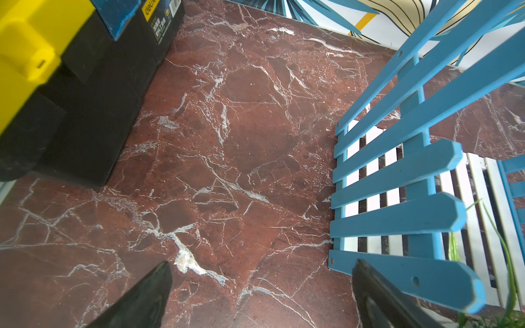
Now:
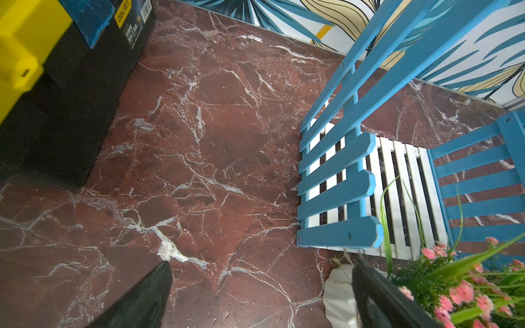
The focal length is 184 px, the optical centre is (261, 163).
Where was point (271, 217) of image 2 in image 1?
[299, 231]
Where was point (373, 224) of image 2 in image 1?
[466, 278]
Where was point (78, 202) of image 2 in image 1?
[100, 201]
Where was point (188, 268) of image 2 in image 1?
[206, 282]
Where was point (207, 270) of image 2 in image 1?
[225, 287]
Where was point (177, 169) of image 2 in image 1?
[199, 171]
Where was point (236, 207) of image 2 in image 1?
[260, 218]
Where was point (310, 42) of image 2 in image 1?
[348, 33]
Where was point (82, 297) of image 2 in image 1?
[97, 302]
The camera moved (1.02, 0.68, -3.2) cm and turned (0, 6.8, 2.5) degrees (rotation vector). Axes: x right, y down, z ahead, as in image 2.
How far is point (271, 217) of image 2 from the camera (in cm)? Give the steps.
Match in image 1: (299, 231)
Lens distortion: small
Without the rotation = (299, 231) rotated by (0, -6.8, -2.5) degrees = (280, 229)
Shift in y = 229 - 217 = 12 px
Pixels from centre = 229 - 163 = 66 px
Depth = (focal length · move down - pixels from centre · move ahead) / shift = (184 · 0.68 - 66 · (-3.2)) / 12 = (125.12 - (-211.2)) / 12 = 336.32 / 12 = 28.0 cm
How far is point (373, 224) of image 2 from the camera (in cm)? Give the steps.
Match in image 1: (466, 278)
Lens distortion: small, but non-square pixels can throw off triangulation
Estimated depth ≈ 13.3 cm
